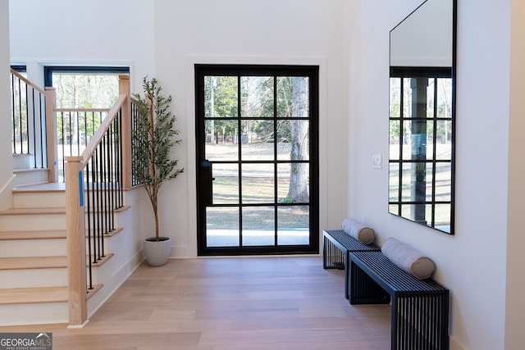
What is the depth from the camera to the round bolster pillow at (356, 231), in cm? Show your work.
Edges: (342, 221), (374, 240)
Physical span across the line of sight ≈ 34.7 cm
Span in pixels = sqrt((374 - 342)^2 + (240 - 221)^2) = 37 px
Focal length ≈ 350 px
Distance = focal length * physical span / span in pixels = 350 * 34.7 / 37 = 328.2 cm
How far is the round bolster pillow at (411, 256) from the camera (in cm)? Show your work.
Edges: (384, 242), (433, 274)
Physical span across the line of sight ≈ 38.3 cm
Span in pixels = sqrt((433 - 384)^2 + (274 - 242)^2) = 59 px
Distance = focal length * physical span / span in pixels = 350 * 38.3 / 59 = 227.2 cm
